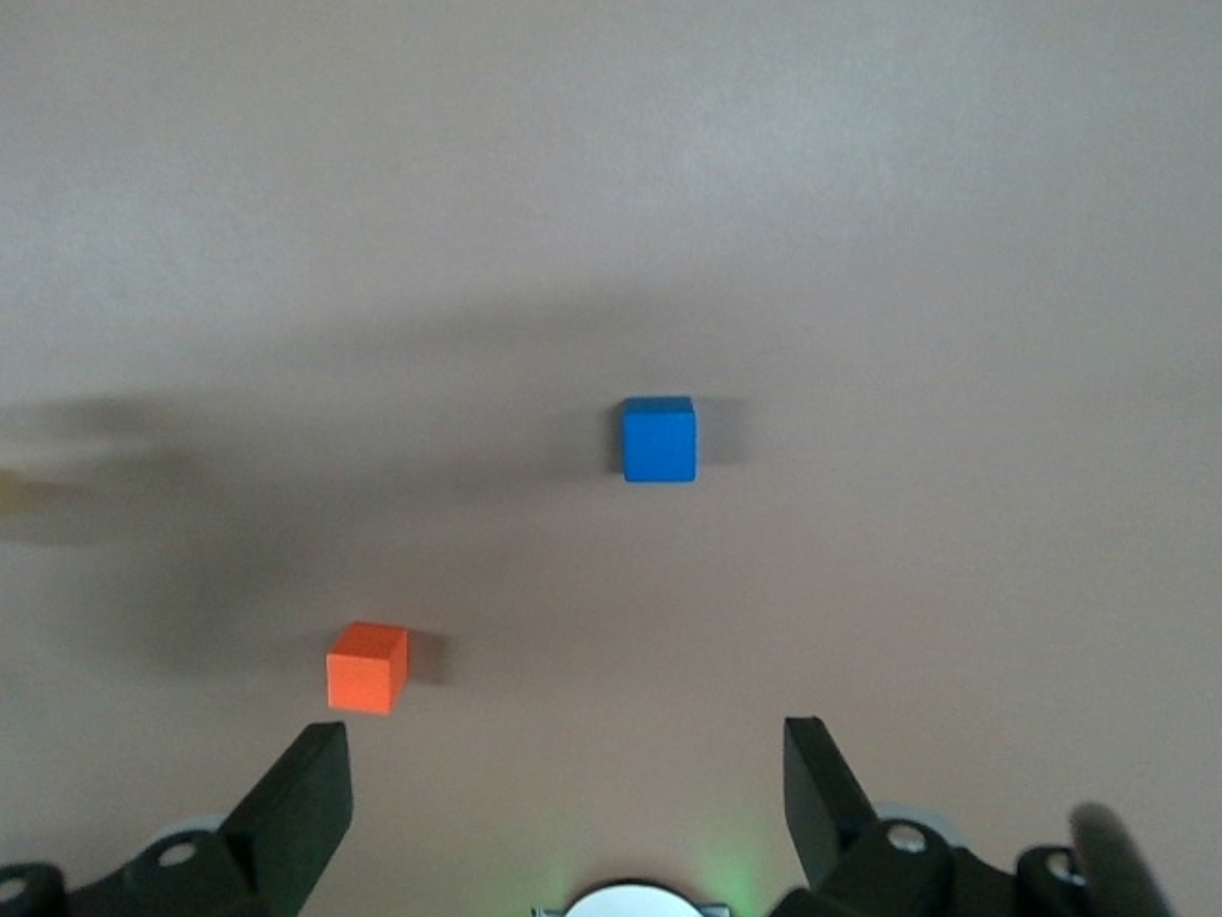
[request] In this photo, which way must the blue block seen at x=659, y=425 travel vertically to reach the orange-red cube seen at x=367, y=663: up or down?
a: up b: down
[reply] b: down
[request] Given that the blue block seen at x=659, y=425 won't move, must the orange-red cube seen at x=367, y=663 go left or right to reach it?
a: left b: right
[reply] b: right
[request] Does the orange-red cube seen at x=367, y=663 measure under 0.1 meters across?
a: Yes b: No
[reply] a: Yes
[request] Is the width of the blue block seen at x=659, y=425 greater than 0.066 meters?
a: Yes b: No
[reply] b: No
